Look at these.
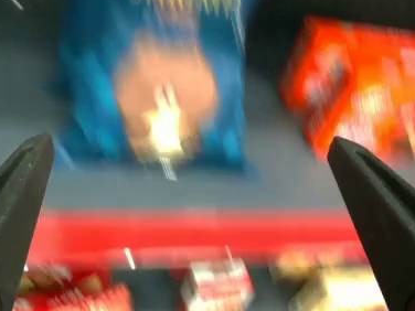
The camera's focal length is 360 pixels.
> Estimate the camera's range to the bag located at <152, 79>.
Around 28.9 centimetres.
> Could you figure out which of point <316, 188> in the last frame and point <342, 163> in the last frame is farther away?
My answer is point <316, 188> in the last frame.
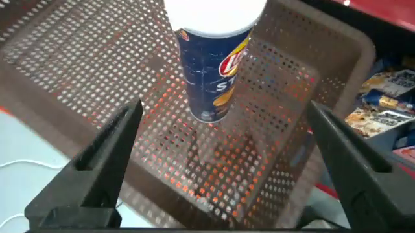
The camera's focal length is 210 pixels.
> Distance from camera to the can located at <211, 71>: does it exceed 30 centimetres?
No.
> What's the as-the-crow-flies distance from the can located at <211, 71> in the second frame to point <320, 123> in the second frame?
Around 10.9 centimetres.
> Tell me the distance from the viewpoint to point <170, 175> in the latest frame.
Depth: 31.9 centimetres.
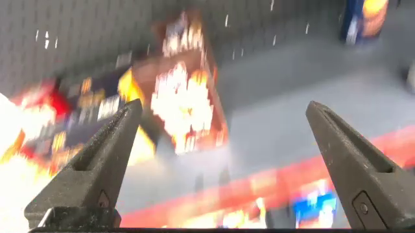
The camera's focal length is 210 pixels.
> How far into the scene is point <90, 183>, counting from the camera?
Looks like 6.6 centimetres.
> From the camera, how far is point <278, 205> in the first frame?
The depth is 35.6 centimetres.
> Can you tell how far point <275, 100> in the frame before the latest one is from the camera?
Estimated at 35.0 centimetres.
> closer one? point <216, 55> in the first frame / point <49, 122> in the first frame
Point <216, 55> in the first frame.
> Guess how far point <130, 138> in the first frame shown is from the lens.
Around 30.0 centimetres.
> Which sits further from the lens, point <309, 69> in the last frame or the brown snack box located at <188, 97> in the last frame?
Point <309, 69> in the last frame, it's more distant.
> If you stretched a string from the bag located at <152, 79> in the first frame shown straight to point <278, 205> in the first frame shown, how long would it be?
Estimated: 17.1 centimetres.
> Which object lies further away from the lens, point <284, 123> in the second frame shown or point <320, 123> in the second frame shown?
Point <284, 123> in the second frame shown is further.
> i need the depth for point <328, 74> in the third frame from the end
That's 47.7 centimetres.
